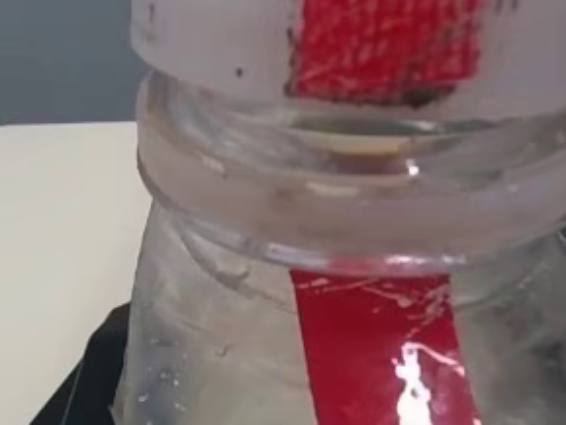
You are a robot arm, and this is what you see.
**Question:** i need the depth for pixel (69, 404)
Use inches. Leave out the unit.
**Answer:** 3

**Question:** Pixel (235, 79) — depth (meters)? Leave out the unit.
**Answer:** 0.06

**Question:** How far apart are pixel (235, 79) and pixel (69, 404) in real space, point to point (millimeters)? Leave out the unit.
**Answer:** 33

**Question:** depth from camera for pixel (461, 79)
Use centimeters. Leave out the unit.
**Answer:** 6

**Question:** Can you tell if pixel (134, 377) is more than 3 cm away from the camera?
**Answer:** yep

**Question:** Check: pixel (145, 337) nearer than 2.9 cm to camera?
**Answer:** nope

